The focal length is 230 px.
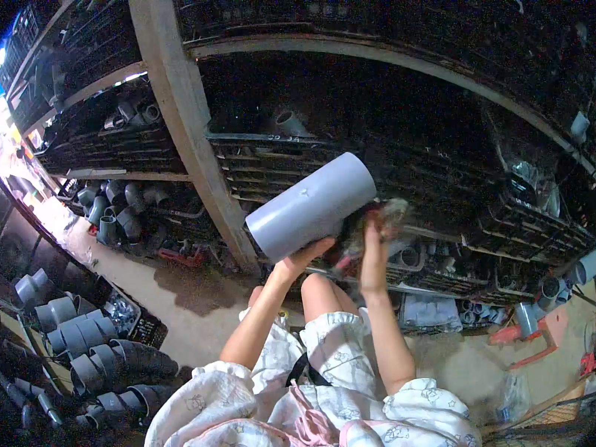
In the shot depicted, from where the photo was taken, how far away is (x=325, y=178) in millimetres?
248

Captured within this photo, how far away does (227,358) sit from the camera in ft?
1.008

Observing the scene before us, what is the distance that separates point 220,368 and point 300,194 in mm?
269

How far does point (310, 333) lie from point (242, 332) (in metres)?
0.250

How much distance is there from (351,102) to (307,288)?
1.548 ft

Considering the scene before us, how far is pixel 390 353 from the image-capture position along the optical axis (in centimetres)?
29.6

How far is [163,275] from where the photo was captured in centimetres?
115.0

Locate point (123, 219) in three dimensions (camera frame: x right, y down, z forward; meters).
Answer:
(-0.633, -0.015, 0.657)

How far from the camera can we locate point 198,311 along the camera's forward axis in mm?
1122

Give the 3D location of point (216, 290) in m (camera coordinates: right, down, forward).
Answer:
(-0.430, 0.353, 1.119)

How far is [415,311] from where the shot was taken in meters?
0.803

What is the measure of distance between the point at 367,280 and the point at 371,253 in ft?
0.124

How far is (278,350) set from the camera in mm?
491

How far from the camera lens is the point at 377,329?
30.7cm

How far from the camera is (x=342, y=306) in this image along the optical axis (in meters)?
0.580

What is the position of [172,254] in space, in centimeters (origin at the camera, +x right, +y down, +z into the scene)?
(-67.9, 16.6, 110.7)

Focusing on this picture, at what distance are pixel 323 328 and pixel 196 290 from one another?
34.84 inches

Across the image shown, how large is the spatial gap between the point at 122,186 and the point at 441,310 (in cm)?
134.5
